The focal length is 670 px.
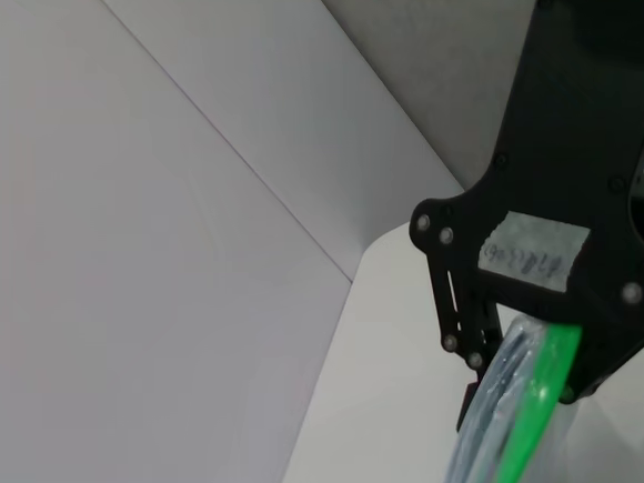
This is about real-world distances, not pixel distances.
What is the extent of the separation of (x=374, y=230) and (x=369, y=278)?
9.9 centimetres

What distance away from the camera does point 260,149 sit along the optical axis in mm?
670

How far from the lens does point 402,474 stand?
440 millimetres

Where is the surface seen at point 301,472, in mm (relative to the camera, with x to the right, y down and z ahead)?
(-16, 181, 534)

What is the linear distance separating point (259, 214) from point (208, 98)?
4.70 inches

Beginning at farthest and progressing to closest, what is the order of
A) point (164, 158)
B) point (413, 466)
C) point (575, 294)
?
point (164, 158) > point (413, 466) > point (575, 294)

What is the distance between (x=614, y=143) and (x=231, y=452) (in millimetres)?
438

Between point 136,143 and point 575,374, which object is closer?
point 575,374

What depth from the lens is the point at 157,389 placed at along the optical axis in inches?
19.22

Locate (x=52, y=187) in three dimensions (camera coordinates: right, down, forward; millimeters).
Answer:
(-189, -38, 475)

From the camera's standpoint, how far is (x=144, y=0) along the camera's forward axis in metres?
0.611

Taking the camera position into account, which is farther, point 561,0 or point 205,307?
point 205,307

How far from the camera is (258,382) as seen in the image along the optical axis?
56.6 centimetres

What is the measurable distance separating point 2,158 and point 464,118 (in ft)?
2.253

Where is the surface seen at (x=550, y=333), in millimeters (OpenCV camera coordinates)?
(50, 20, 150)

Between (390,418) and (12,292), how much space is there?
271 millimetres

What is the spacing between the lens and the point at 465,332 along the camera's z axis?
17.0cm

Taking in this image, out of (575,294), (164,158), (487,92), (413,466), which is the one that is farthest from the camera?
(487,92)

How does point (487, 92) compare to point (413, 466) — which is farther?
point (487, 92)

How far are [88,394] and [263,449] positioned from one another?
16.2cm

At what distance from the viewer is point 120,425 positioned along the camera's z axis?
45.7cm

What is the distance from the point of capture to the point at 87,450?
0.434 m

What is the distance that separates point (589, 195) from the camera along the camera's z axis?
14.9 centimetres
